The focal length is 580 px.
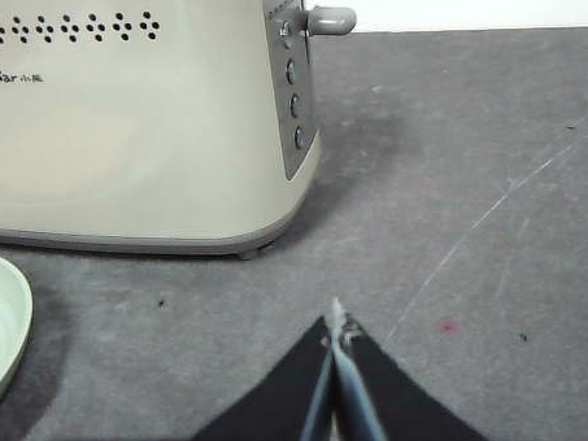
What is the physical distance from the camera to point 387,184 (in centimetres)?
42.4

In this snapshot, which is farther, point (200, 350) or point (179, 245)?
point (179, 245)

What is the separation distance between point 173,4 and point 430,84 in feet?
1.184

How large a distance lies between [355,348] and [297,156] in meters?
0.261

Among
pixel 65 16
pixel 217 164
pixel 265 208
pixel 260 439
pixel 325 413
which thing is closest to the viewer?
pixel 260 439

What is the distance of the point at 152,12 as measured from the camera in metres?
0.275

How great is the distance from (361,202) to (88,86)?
0.190 metres

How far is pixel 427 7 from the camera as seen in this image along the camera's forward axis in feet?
2.344

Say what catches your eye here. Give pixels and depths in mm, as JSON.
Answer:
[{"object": "toaster", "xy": [105, 90], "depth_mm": 302}]

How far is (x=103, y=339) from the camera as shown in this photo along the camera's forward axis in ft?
1.048

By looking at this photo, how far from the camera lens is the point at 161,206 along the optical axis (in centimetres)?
34.0

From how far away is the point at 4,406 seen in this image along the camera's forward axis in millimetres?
288

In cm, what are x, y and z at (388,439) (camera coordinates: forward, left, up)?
(8.0, -1.3, -3.0)

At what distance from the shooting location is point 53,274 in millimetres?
374

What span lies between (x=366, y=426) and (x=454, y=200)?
0.328 m

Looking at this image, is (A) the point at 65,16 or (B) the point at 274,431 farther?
(A) the point at 65,16

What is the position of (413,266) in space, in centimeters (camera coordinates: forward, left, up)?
(34.2, -7.1, -2.7)

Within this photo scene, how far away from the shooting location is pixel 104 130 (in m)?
0.316
